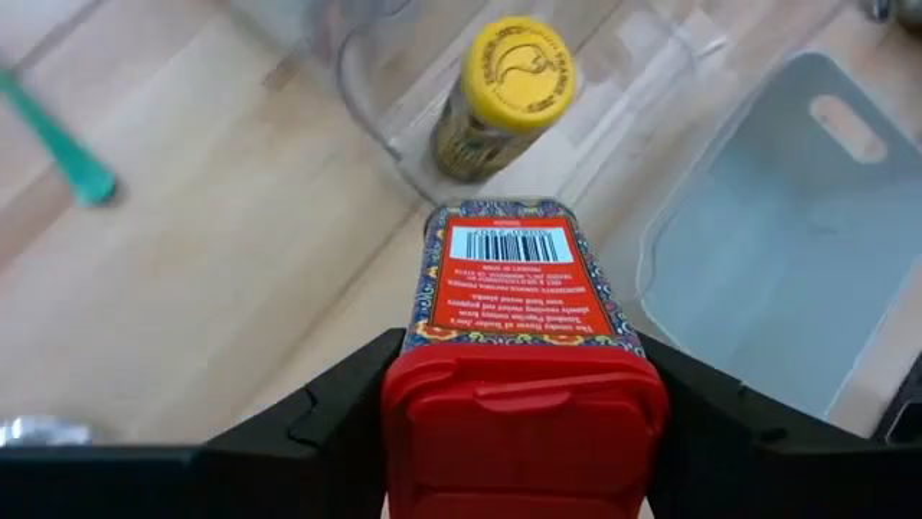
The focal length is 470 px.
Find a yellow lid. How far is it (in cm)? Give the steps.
Pixel: (516, 77)
Edge pixels: (467, 57), (572, 92)
Apparent size = √((572 − 467)² + (92 − 57)²) = 111 px
Actual size ≈ 4.7 cm
Depth = focal length × actual size ÷ apparent size = 470 × 4.7 ÷ 111 = 19.9 cm
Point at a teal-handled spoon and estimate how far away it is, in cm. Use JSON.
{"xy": [91, 179], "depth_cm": 25.7}
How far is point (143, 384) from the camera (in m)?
0.260
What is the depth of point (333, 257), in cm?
28.4
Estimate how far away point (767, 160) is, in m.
0.347
